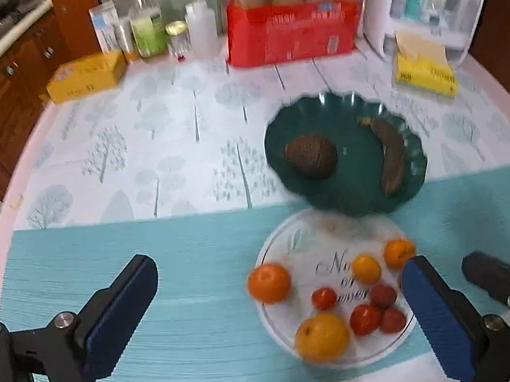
**From this photo, how wide is the large orange at 268,286?
(A) 0.027 m (B) 0.045 m**
B

**Camera distance of the large orange at 268,286?
(A) 0.140 m (B) 0.283 m**
B

**The dark green wavy plate and the yellow citrus fruit at 321,340: which one is nearer to the camera?
(A) the yellow citrus fruit (B) the dark green wavy plate**
A

